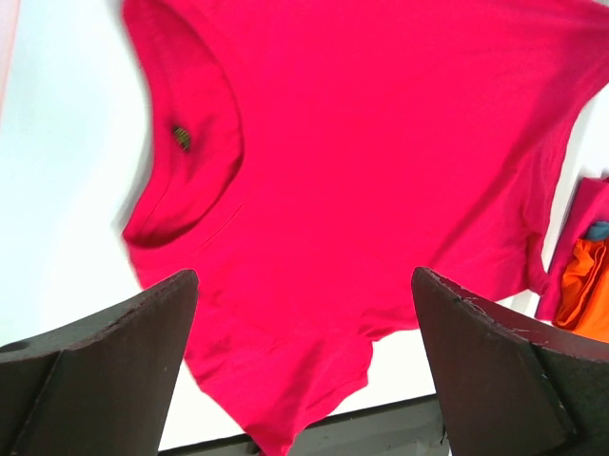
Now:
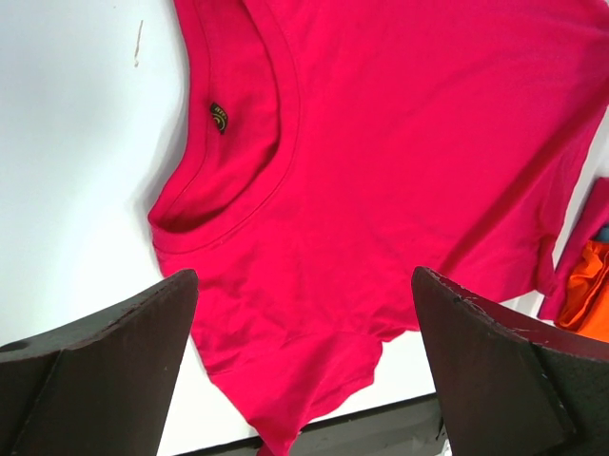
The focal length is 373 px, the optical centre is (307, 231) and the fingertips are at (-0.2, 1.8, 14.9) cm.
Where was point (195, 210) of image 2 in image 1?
[168, 226]
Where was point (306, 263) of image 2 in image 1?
[288, 267]
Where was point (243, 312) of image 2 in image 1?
[225, 320]
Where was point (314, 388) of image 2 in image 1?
[307, 391]
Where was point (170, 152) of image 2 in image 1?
[139, 175]
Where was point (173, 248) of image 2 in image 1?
[150, 262]
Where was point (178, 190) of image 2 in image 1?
[149, 208]
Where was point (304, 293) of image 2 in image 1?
[286, 298]
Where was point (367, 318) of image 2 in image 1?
[354, 320]
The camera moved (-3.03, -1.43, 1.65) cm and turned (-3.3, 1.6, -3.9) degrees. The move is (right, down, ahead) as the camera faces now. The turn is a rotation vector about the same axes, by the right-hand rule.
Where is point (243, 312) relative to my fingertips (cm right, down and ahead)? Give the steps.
Match in image 1: (225, 320)
Lens distortion: small
Without the rotation = (225, 320) rotated by (3.3, -1.6, 3.9) degrees = (210, 292)
Shift in x = 210 − 243 = -33 px
Pixels from centre = 210 − 307 = -97 px
Depth = (focal length × move right − pixels from centre × move ahead) ÷ shift = (373 × (-3.03) − (-97) × 1.65) ÷ (-33) = (-1130.19 − (-160.05)) ÷ (-33) = -970.14 ÷ (-33) = 29.4 cm
Right of the camera = (x − centre x) × depth ÷ focal length = (243 − 307) × 29.4 ÷ 373 = -5.0 cm
Down from the camera = (y − centre y) × depth ÷ focal length = (312 − 231) × 29.4 ÷ 373 = 6.4 cm
From the fingertips = (right, down, depth) − fingertips = (-5.0, 6.4, 29.4) − (-0.2, 1.8, 14.9) = (-4.8, 4.6, 14.5) cm
Between the fingers? no
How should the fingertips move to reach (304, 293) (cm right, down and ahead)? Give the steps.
Match in image 1: (286, 298)
Lens distortion: small
Without the rotation = (286, 298) rotated by (3.3, -1.6, 3.9) degrees = (272, 274)
Shift in x = 272 − 304 = -32 px
Pixels from centre = 272 − 307 = -35 px
Depth = (focal length × move right − pixels from centre × move ahead) ÷ shift = (373 × (-3.03) − (-35) × 1.65) ÷ (-32) = (-1130.19 − (-57.75)) ÷ (-32) = -1072.44 ÷ (-32) = 33.5 cm
Right of the camera = (x − centre x) × depth ÷ focal length = (304 − 307) × 33.5 ÷ 373 = -0.3 cm
Down from the camera = (y − centre y) × depth ÷ focal length = (293 − 231) × 33.5 ÷ 373 = 5.6 cm
From the fingertips = (right, down, depth) − fingertips = (-0.3, 5.6, 33.5) − (-0.2, 1.8, 14.9) = (-0.1, 3.8, 18.6) cm
Between the fingers? no
